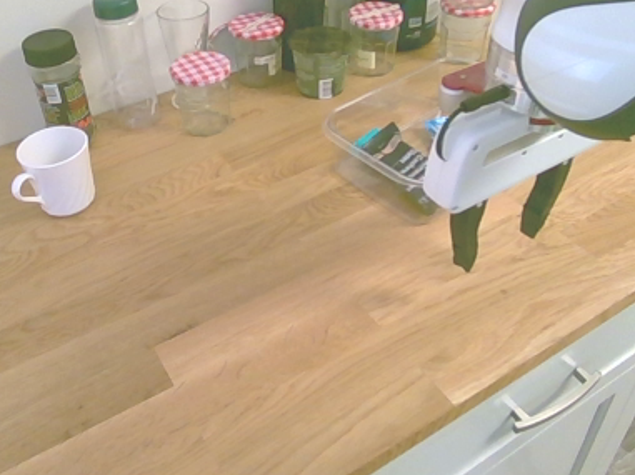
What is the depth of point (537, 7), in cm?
37.8
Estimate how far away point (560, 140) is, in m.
0.56
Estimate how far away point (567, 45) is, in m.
0.36
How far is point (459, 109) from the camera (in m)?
0.49
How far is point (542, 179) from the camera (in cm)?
61.0
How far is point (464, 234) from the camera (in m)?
0.58
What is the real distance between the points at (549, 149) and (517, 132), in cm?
5.7
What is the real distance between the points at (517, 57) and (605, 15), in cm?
14.6
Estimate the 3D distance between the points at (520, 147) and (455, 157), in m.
0.07
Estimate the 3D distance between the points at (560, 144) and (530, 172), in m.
0.04
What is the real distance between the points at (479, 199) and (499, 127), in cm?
6.8
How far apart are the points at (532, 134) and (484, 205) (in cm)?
7.2
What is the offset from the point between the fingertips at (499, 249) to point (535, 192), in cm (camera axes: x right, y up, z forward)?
3.1, 5.5, -1.1
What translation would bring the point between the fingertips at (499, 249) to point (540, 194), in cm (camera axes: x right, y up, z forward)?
3.3, 5.4, -1.5
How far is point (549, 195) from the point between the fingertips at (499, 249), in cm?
6.9
